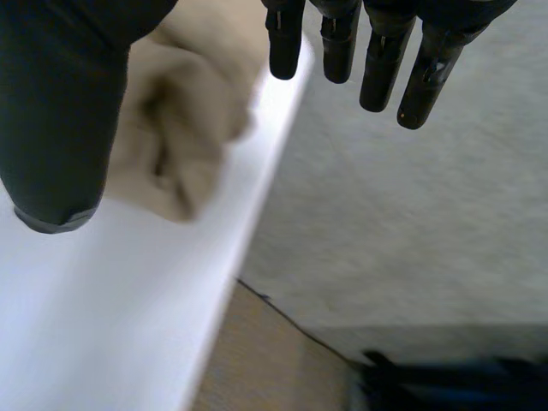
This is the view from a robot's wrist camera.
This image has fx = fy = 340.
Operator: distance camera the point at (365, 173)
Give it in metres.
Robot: From where the picture was taken, the point at (365, 173) is about 0.691 m away.
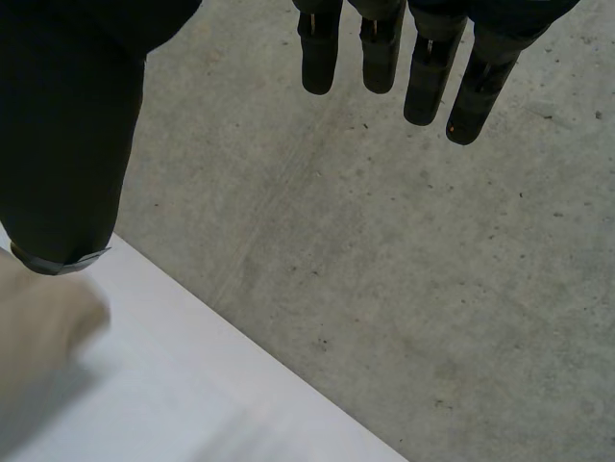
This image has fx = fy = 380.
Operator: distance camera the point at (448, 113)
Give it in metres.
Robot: From where the picture was taken, the point at (448, 113) is about 0.602 m away.
